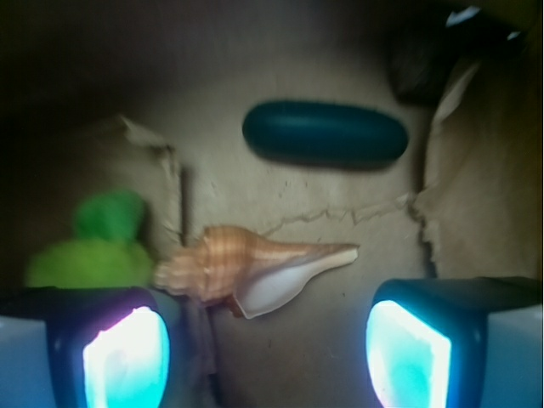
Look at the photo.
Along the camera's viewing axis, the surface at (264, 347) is 11.8 centimeters out.
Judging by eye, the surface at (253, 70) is 13.0 centimeters from the camera.
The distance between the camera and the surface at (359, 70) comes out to 13.3 centimeters.
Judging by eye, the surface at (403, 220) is 13.0 centimeters from the camera.
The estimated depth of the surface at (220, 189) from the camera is 12.5 centimeters.
